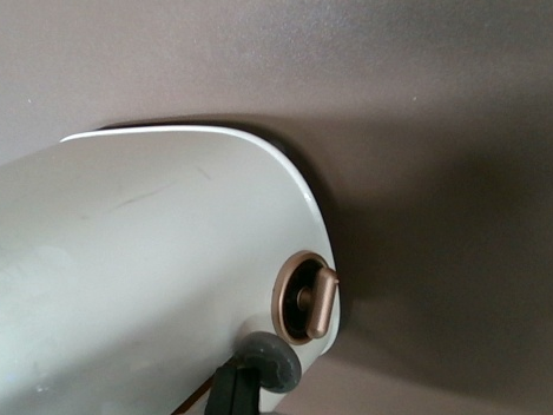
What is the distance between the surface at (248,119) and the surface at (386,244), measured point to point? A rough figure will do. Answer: around 9 centimeters
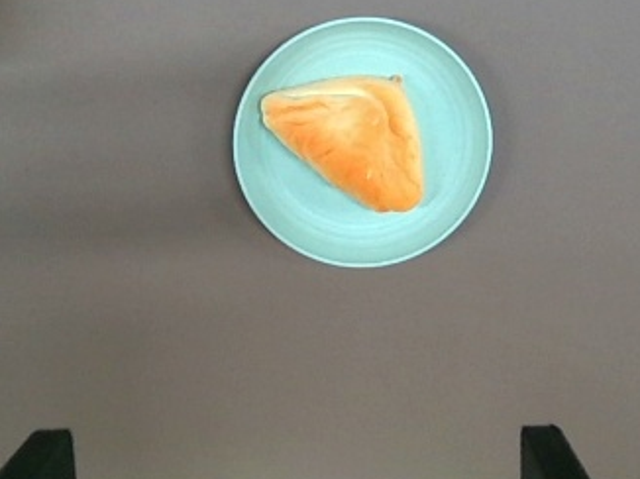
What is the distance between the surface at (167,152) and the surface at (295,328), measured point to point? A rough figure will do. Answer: around 19 centimeters
